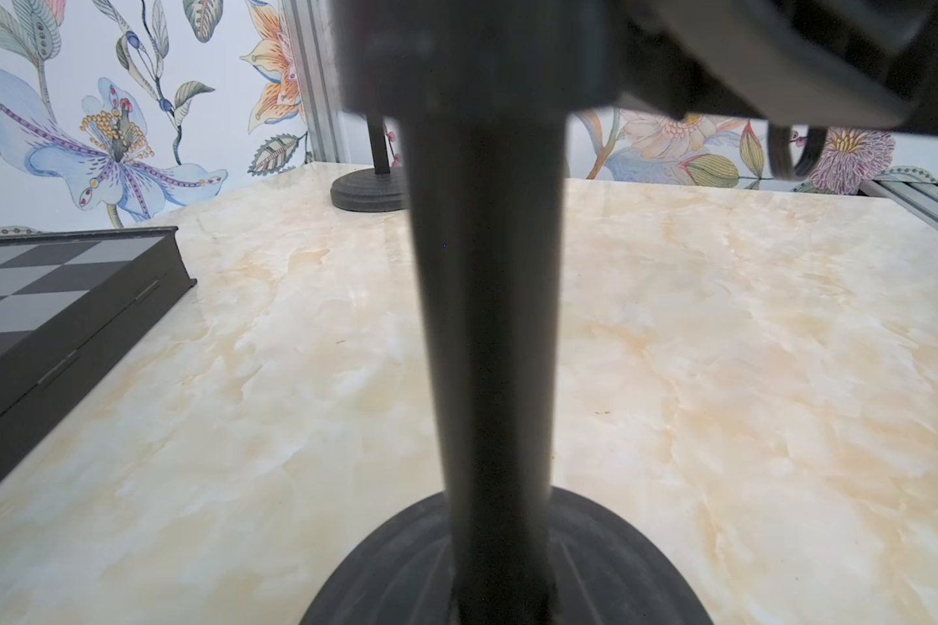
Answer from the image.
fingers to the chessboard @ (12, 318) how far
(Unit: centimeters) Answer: approx 24.7 cm
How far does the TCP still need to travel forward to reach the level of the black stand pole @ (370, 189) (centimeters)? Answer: I'd say 39.3 cm.
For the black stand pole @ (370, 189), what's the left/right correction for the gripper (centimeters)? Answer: I'd say 13.7 cm to the left.
